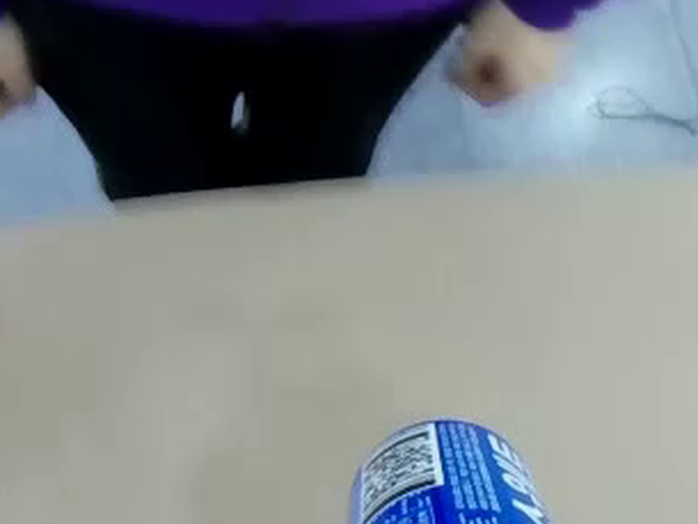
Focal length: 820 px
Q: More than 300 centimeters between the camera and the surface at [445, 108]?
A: No
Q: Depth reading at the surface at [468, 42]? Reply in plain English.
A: The surface at [468, 42] has a depth from the camera of 62.0 centimeters.
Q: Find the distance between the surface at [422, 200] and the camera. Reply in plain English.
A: From where the picture was taken, the surface at [422, 200] is about 56.1 centimeters away.
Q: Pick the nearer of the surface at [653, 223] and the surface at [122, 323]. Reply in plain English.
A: Weighing the surface at [653, 223] against the surface at [122, 323] for camera distance, the nearer is the surface at [122, 323].
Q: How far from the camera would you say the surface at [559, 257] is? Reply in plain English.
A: From the viewpoint of this photo, the surface at [559, 257] is 57.1 centimeters away.
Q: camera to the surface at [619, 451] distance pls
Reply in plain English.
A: Along the camera's viewing axis, the surface at [619, 451] is 54.5 centimeters out.
